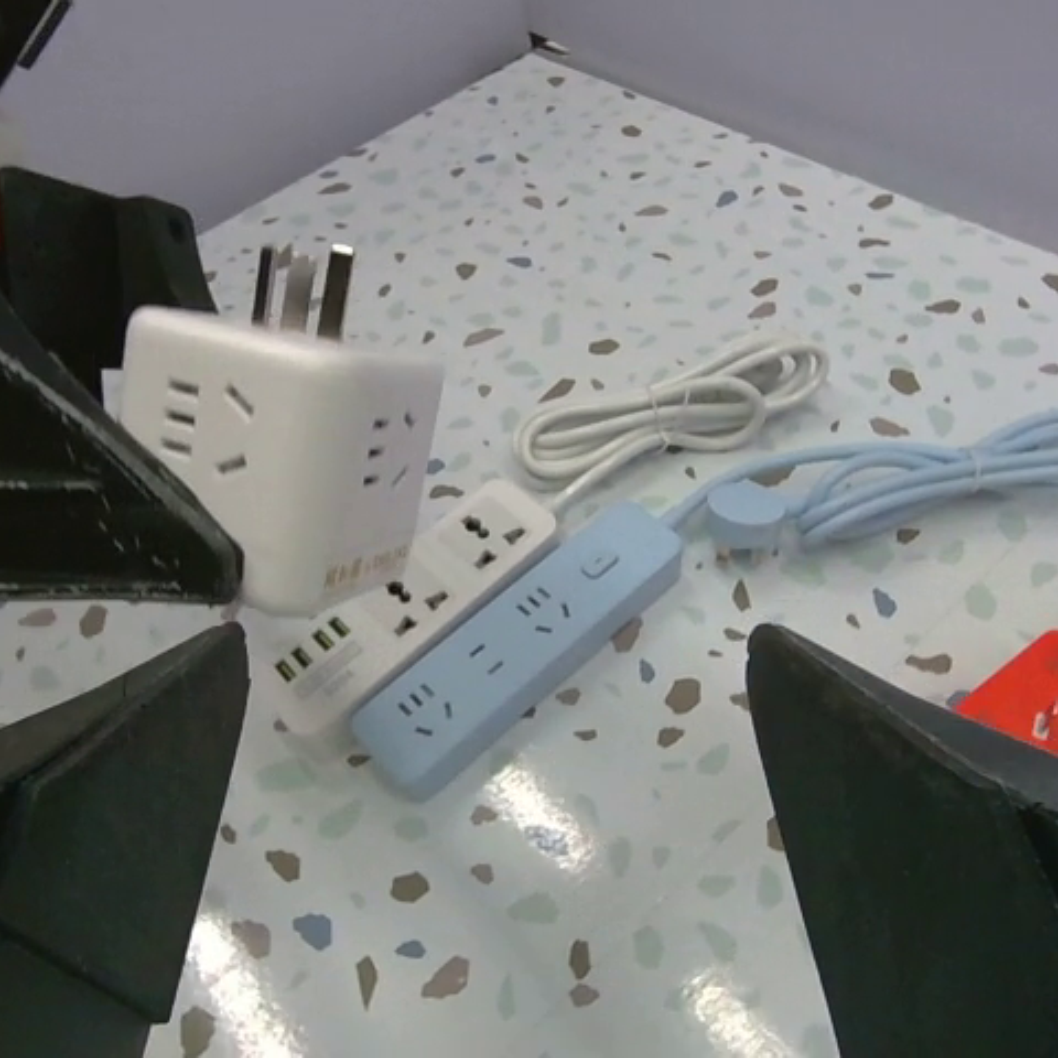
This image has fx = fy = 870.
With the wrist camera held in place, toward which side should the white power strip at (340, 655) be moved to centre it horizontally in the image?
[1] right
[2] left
1
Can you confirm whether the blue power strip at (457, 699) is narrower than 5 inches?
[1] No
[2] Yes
2
